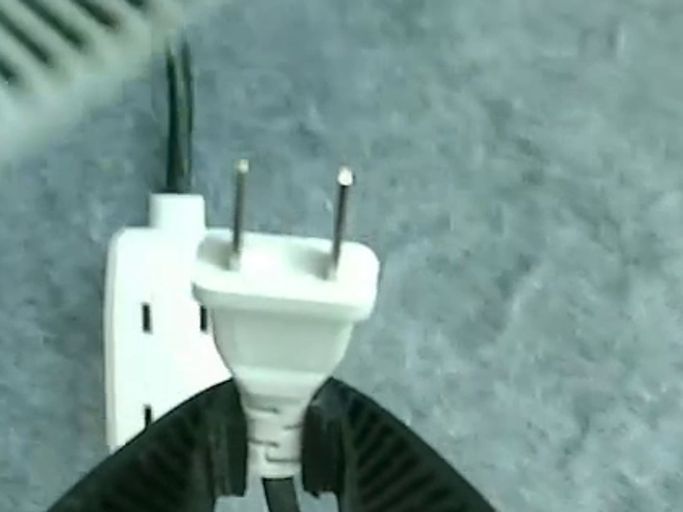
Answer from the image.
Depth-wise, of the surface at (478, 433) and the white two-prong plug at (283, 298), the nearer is the white two-prong plug at (283, 298).
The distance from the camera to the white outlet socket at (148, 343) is 154 mm.
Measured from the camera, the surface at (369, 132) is 174 mm away.
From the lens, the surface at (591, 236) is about 181 mm away.
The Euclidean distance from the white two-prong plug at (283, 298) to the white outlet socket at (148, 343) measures 64 mm.
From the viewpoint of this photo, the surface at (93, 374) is 171 mm away.
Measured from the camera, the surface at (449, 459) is 181 mm away.
